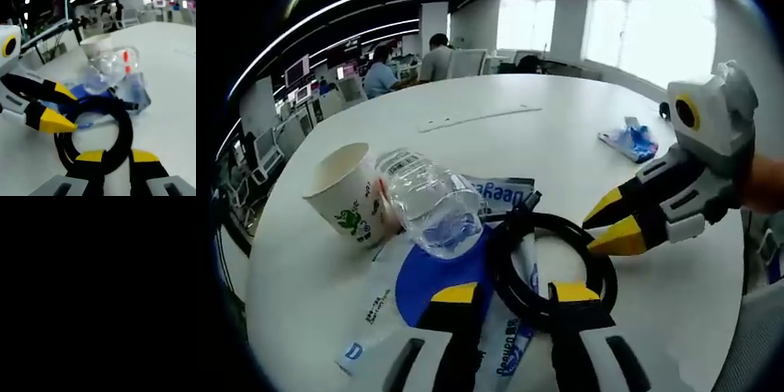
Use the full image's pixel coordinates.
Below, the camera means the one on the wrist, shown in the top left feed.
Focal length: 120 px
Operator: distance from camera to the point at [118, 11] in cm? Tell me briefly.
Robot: Approximately 237.1 cm.
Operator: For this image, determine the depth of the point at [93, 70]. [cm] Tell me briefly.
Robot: 18.1 cm.
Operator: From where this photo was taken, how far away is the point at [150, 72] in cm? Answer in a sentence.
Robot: It's about 22.4 cm away.
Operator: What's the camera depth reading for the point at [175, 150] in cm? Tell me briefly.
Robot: Roughly 10.2 cm.
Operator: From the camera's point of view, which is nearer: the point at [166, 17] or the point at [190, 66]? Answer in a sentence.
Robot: The point at [190, 66] is closer.
